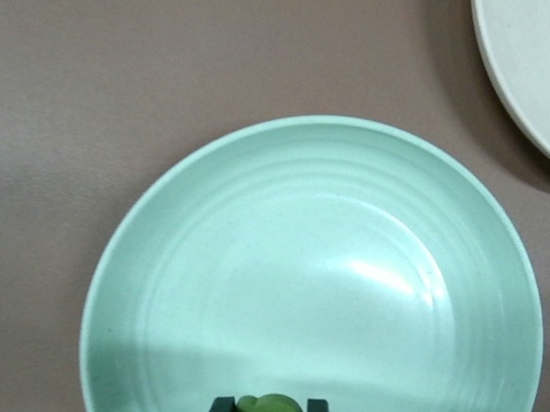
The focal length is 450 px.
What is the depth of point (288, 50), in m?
0.202
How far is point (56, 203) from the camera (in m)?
0.195
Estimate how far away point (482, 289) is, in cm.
20.8
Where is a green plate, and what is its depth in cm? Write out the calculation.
Position in the image: (387, 219)
Edges: (92, 282), (541, 316)
Size in pixels = √((541 - 92)² + (316 - 282)²) = 450 px
Physical size ≈ 19.1 cm
Distance from the camera = focal length × physical size / size in pixels = 450 × 19.1 / 450 = 19.1 cm
